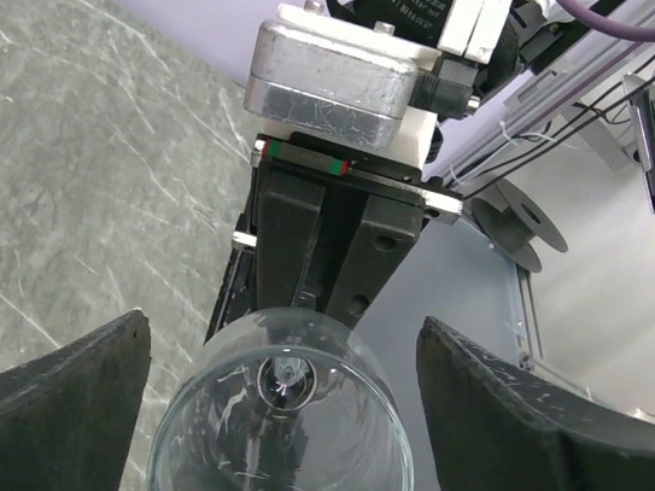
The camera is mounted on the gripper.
**Question:** From the camera, how far is pixel (144, 415) (millimetres)? Digits only.
**Answer:** 447

**Question:** So how far is pixel (473, 335) from pixel (120, 440) (millimetres)? Digits only.
**Answer:** 762

**Question:** I need to know: is pixel (72, 360) nearer the camera than pixel (644, 308) is? (yes/no)
**Answer:** Yes

**Question:** Range to pixel (641, 200) (millimetres)? Digits only.
**Answer:** 1118

**Question:** What's the depth to pixel (473, 335) (millimetres)? Digits only.
**Answer:** 824

**Question:** How far from the camera would you say pixel (548, 478) is (millimetres)? Digits only.
**Answer:** 70

**Question:** Can you tell how far pixel (120, 440) is from the camera (millimetres)? Digits only.
**Answer:** 122

